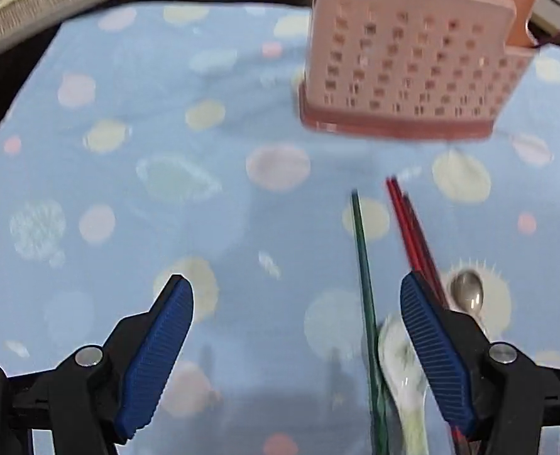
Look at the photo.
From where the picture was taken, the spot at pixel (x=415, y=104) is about 28.4 cm away.
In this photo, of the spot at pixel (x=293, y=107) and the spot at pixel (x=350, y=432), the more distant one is the spot at pixel (x=293, y=107).
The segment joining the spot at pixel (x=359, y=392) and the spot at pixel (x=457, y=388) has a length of 16.0 cm.
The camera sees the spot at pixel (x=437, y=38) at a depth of 22.4 cm.
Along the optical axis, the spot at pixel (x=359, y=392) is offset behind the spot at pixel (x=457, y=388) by 14.6 cm.
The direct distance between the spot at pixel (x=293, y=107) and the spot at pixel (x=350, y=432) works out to 26.1 cm.
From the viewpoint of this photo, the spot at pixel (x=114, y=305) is 23.9 cm away.
